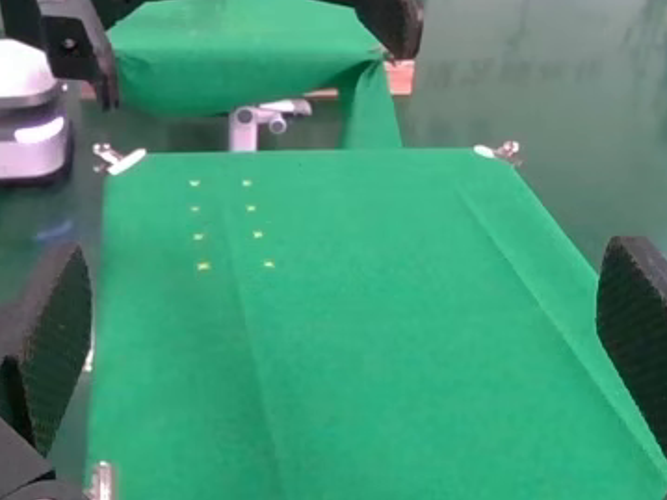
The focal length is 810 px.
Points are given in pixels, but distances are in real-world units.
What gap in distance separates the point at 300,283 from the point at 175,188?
0.253 meters

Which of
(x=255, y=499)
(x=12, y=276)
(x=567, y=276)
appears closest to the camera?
(x=255, y=499)

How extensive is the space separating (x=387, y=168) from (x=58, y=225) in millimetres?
1013

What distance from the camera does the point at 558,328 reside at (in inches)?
34.21

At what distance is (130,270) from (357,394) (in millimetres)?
296

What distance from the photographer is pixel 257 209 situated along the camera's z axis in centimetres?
103.4

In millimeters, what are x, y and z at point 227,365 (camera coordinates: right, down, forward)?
(-104, 111, 788)

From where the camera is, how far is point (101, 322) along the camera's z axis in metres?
0.812

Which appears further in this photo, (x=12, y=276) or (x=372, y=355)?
(x=12, y=276)

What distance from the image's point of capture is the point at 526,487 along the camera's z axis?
2.295 ft

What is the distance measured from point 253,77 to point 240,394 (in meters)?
0.874

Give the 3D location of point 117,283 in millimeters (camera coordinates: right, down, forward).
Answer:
(-235, 36, 871)

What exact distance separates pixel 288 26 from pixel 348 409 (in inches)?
39.25

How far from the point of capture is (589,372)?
814 millimetres

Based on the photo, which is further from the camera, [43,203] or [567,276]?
[43,203]

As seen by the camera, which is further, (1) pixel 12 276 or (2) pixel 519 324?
(1) pixel 12 276

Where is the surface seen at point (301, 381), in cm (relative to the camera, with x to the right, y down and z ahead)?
(-3.1, 12.6, 78.1)

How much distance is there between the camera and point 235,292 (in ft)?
2.912

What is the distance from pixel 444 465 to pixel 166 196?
0.516 metres

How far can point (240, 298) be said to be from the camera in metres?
0.881

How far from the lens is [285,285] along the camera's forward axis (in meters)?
0.905

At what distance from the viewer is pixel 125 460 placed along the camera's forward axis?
0.677 meters

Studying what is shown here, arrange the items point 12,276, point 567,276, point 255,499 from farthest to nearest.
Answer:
point 12,276 > point 567,276 > point 255,499
